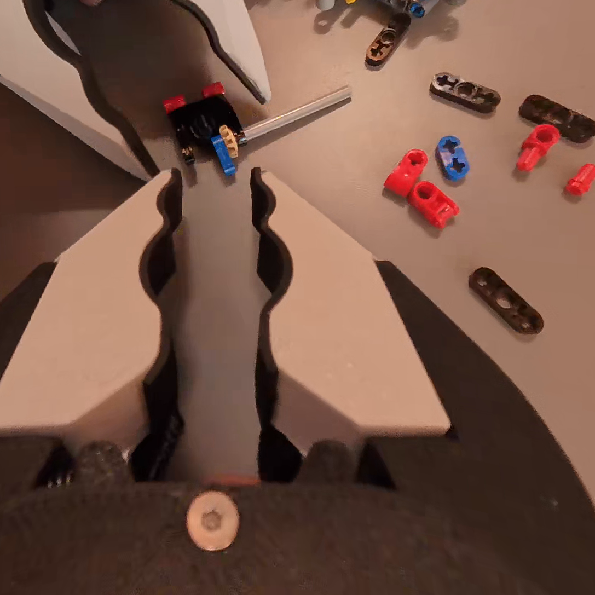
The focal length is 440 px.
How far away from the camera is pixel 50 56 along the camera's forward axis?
0.117 m

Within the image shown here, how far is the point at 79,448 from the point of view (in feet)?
0.208

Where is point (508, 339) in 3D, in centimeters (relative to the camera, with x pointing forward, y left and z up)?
(15.2, -6.1, -1.0)

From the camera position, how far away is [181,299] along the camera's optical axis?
156mm

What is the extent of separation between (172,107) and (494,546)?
15.6 centimetres

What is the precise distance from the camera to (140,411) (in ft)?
0.231

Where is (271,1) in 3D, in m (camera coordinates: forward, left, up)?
(0.170, 0.011, 0.127)

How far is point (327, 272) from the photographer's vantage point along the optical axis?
9.4 cm

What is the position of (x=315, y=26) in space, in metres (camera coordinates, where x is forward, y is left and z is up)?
(0.168, -0.007, 0.112)

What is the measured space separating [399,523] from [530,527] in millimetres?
18

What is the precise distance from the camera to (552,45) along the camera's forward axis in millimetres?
163

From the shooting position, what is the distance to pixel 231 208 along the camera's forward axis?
0.524 ft

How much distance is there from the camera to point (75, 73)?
12.2cm

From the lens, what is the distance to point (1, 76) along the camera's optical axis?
11.6cm
